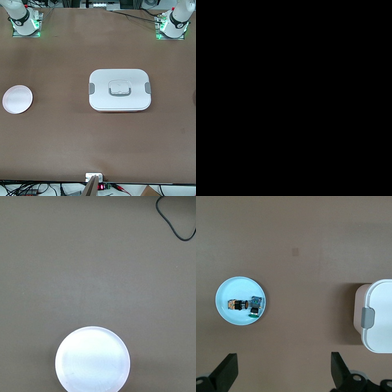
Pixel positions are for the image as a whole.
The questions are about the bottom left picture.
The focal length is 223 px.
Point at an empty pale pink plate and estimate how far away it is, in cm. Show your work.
Pixel: (92, 363)
Opposite edges: (55, 363), (130, 363)
Span in pixels = 130 − 55 = 75 px
Physical span ≈ 18.6 cm
Distance = focal length × physical span / span in pixels = 223 × 18.6 / 75 = 55.3 cm
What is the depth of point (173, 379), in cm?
56.0
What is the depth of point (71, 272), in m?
0.564
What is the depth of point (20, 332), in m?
0.568
